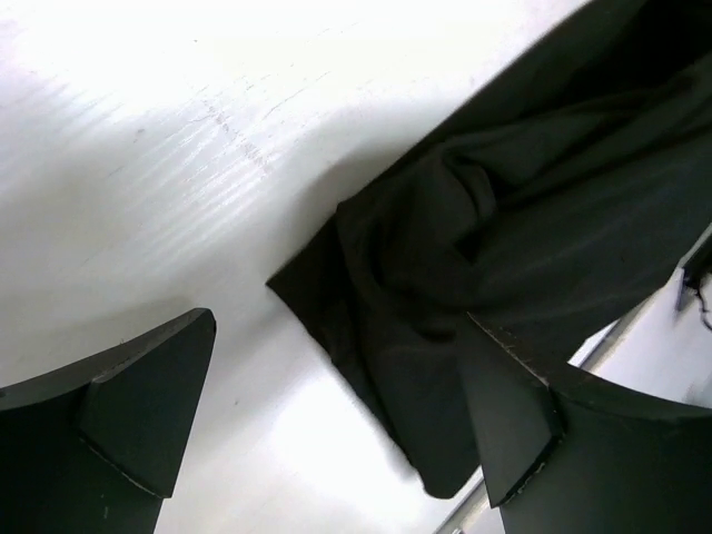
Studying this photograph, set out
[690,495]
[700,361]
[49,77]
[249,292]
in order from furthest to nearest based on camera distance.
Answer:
[700,361]
[249,292]
[49,77]
[690,495]

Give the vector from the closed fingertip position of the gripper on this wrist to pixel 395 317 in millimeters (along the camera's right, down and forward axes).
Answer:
(29, 7, 70)

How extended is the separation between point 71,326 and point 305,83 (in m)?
0.118

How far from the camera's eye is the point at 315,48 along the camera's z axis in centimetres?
15.8

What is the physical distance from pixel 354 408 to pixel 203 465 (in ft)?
0.289

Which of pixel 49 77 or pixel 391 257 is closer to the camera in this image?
pixel 49 77

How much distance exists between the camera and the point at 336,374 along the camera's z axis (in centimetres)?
23.2

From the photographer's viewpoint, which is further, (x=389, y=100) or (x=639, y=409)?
(x=389, y=100)

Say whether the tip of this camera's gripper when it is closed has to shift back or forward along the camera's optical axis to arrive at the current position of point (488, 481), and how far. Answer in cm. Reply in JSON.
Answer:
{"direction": "back", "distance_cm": 3.4}

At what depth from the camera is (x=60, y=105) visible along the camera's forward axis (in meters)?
0.122

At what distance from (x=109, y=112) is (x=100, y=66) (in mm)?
13

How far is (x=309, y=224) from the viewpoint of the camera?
186mm

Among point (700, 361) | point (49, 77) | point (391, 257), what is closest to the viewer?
point (49, 77)

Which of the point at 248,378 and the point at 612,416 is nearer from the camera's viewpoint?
the point at 612,416

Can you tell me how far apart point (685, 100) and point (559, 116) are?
69 mm

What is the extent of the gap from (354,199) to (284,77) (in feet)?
0.193

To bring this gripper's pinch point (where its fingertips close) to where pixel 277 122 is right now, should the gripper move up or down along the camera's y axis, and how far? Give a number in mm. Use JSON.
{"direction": "up", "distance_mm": 71}

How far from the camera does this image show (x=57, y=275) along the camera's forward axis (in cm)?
13.7

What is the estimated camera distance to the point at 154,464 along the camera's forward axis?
10.8 cm

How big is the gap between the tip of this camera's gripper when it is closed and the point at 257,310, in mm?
51

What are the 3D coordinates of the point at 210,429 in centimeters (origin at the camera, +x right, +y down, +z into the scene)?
(-6.2, 7.2, 19.7)

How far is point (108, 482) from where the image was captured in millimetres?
88

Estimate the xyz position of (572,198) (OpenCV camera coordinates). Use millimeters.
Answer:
(120, -39, 231)

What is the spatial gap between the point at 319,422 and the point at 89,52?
194 millimetres

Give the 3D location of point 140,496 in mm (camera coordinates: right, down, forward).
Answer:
(-48, 53, 101)

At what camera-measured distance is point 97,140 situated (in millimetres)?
130

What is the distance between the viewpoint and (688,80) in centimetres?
22.9
